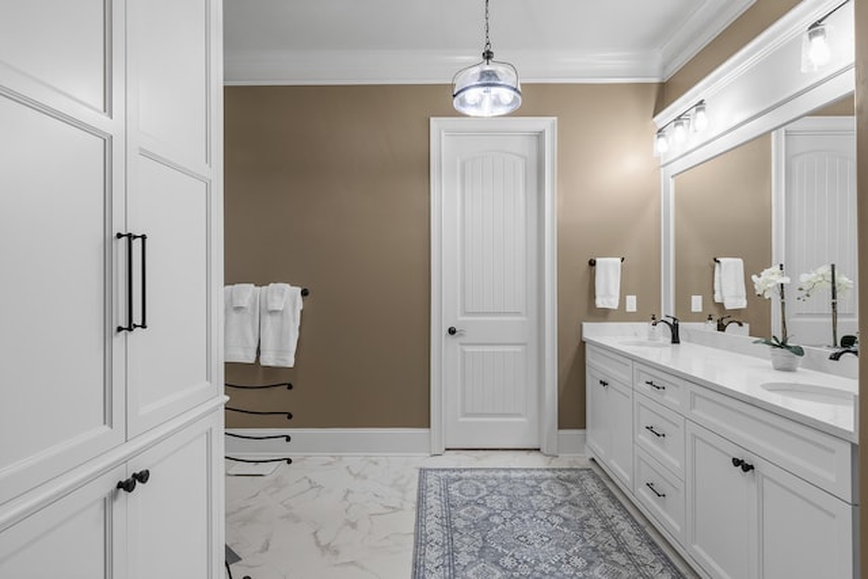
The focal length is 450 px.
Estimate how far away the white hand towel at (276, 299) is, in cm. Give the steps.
Edge pixels: (278, 283), (278, 312)
Real size ≈ 19.7 cm
Size in the image = 312 - 283 = 29 px
Depth = focal length * real size / size in the image = 450 * 19.7 / 29 = 305.7 cm
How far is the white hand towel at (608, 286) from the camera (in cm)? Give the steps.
Edge pixels: (609, 257), (606, 309)
Real size ≈ 35.9 cm
Size in the image = sqrt((609 - 606)^2 + (309 - 257)^2) = 52 px
Depth = focal length * real size / size in the image = 450 * 35.9 / 52 = 310.7 cm
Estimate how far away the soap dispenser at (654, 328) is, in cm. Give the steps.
Edge pixels: (653, 314), (653, 340)
Real size ≈ 17.7 cm
Size in the image = 340 - 314 = 26 px
Depth = focal length * real size / size in the image = 450 * 17.7 / 26 = 306.3 cm
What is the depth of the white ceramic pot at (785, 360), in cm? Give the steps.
Edge pixels: (771, 358), (800, 358)
Real size ≈ 13.0 cm
Size in the image = 800 - 771 = 29 px
Depth = focal length * real size / size in the image = 450 * 13.0 / 29 = 201.7 cm
